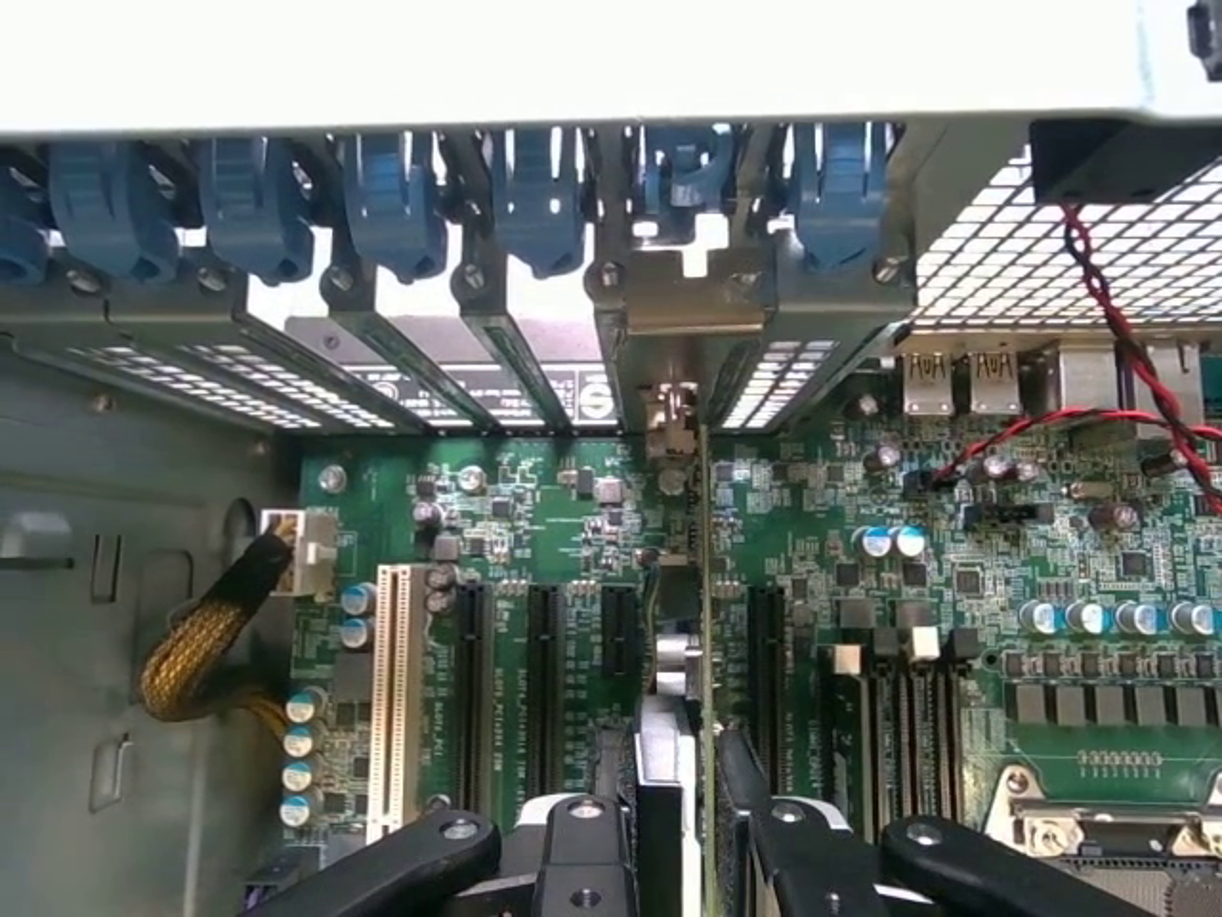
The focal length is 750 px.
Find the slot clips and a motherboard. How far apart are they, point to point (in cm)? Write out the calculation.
Slot clips: pixel (392, 190), depth ≈ 9.9 cm
Motherboard: pixel (1070, 554), depth ≈ 21.0 cm
Offset in the image plane ≈ 17.0 cm
Depth offset = 21.0 - 9.9 = 11.1 cm
Distance = √(offset in the image plane² + depth offset²) = √(17.0² + 11.1²) = 20.3 cm
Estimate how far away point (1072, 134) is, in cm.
8.4
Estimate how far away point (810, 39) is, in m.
0.070
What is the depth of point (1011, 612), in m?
0.209
